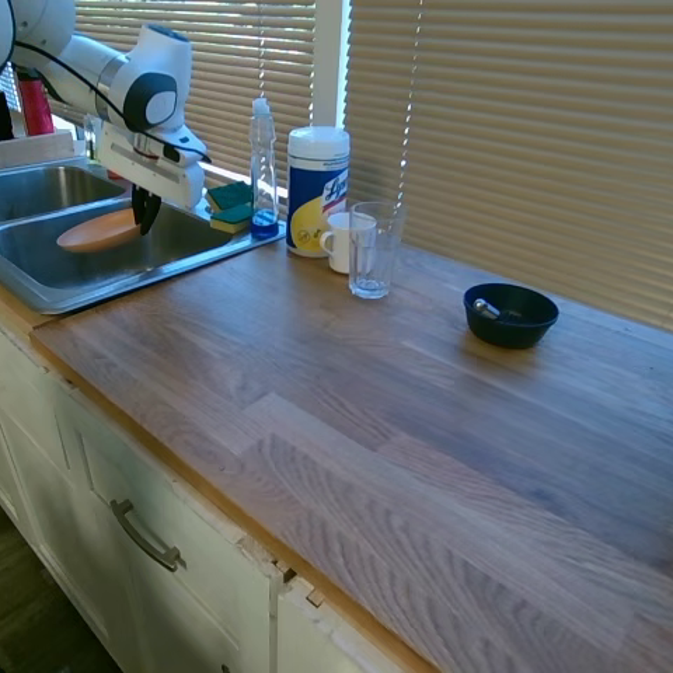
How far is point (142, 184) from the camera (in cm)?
93.9
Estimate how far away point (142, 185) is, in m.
0.950
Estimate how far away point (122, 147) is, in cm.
92.5
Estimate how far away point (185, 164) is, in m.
0.861
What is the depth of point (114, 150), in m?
0.934
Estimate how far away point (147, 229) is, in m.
1.006
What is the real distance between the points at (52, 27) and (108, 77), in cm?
20.5
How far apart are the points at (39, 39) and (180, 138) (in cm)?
34.8
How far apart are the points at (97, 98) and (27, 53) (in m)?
0.204
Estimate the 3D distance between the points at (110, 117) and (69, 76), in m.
0.072
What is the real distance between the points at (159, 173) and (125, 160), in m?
0.071
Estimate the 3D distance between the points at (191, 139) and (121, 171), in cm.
14.7
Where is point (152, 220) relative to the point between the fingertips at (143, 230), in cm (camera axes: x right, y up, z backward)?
1.9, 1.4, 1.7
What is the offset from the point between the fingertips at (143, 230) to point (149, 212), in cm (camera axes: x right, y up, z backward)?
2.0, 2.4, 4.3
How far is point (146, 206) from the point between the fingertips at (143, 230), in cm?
5.9
